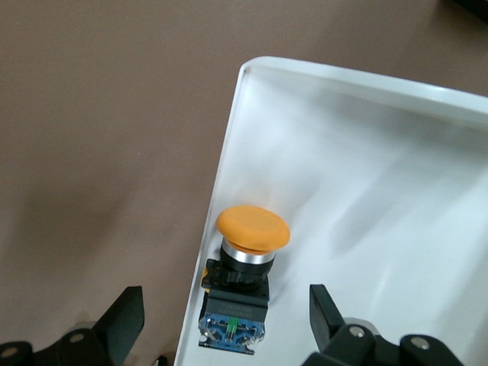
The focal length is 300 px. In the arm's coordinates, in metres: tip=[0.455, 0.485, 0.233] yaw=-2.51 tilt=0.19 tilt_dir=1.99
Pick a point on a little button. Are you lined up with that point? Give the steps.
Little button: pixel (242, 274)
Going straight down, the gripper lands at: (226, 291)
Offset right in the picture ≈ 0.010 m
Offset up in the picture ≈ 0.017 m
Picture right, in the arm's axes = (cos(yaw), sin(yaw)) = (cos(-2.51), sin(-2.51)) = (-0.807, -0.590)
Picture up, in the arm's axes = (-sin(yaw), cos(yaw)) = (0.590, -0.807)
Move = offset right × picture right + offset up × picture up = 0.010 × (-0.807, -0.590) + 0.017 × (0.590, -0.807) = (0.002, -0.020) m
Goal = tip + move = (0.455, 0.485) + (0.002, -0.020) = (0.457, 0.465) m
Length of the move = √(0.002² + (-0.020)²) = 0.02010 m
Lined up (within 0.02 m)? 0.02010 ≥ 0.02, so no
